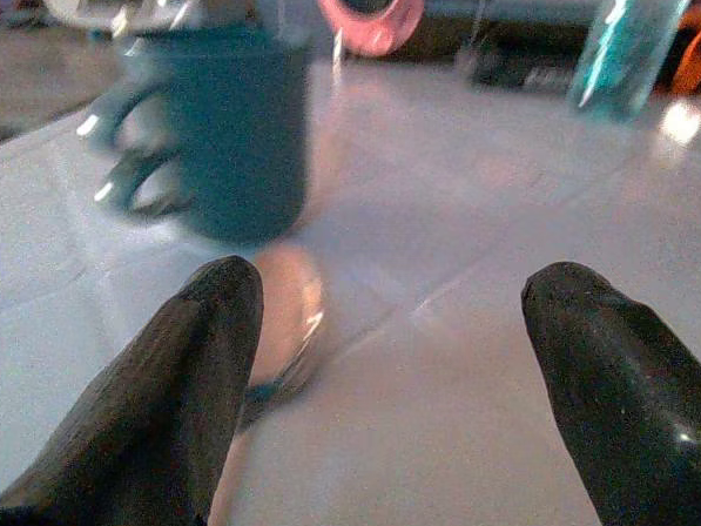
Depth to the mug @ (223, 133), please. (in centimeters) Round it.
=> 19
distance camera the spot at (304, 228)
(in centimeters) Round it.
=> 25
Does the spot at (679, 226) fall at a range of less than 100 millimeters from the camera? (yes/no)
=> No.
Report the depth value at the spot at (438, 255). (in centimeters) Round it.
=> 23
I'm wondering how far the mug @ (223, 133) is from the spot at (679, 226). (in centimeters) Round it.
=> 25
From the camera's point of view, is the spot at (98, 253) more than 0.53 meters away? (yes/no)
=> No.
